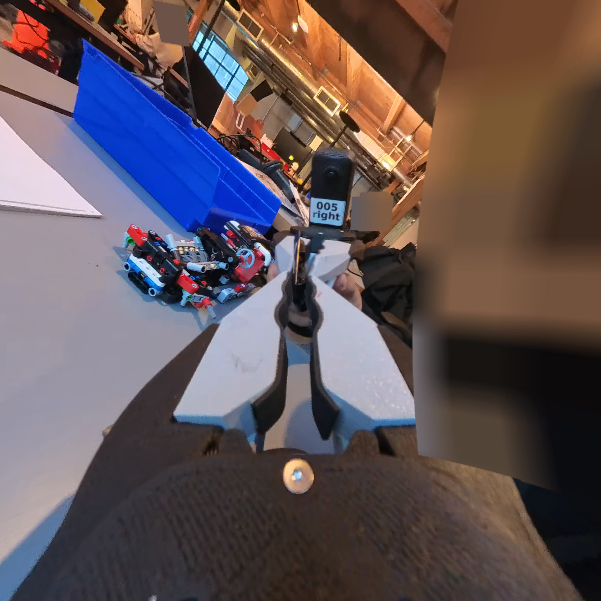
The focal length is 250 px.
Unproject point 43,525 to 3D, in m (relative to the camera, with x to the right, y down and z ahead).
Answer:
(-0.098, 0.085, 0.096)

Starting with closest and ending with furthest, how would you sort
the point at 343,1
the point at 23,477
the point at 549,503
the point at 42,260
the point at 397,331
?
1. the point at 23,477
2. the point at 42,260
3. the point at 549,503
4. the point at 397,331
5. the point at 343,1

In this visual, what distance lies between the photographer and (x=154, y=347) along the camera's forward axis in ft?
0.612

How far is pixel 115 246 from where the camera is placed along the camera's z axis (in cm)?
23.9

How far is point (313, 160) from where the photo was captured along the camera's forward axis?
257mm

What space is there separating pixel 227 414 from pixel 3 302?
17.0cm

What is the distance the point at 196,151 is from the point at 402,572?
1.314 ft

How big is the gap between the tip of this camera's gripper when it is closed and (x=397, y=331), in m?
0.838

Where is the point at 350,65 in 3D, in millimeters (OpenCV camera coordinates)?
(984, -4635, 4968)

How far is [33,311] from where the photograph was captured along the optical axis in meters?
0.149

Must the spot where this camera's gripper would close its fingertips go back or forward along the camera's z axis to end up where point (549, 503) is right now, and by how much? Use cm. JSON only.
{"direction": "forward", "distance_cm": 5.9}

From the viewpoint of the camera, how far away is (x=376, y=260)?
1227 millimetres

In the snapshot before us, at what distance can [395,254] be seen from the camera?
1198mm

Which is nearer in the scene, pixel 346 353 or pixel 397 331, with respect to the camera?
pixel 346 353

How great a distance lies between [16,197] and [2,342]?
14.5cm

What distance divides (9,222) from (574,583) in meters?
0.472

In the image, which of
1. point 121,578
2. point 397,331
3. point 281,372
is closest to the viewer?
point 121,578

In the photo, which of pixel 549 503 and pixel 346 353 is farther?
pixel 549 503

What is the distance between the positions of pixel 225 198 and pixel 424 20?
4.175 metres

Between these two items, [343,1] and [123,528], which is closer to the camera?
[123,528]

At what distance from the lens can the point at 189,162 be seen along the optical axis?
33.5 centimetres

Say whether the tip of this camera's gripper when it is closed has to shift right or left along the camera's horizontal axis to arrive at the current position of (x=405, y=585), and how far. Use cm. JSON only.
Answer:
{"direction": "right", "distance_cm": 1.6}

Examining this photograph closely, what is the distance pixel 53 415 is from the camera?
0.397 ft

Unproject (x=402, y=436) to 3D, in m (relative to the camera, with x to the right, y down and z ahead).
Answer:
(0.024, 0.033, 0.060)

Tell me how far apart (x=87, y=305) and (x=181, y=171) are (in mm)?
245

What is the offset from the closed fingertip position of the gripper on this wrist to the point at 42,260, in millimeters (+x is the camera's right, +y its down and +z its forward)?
(-181, -13, 25)

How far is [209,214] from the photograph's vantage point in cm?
34.3
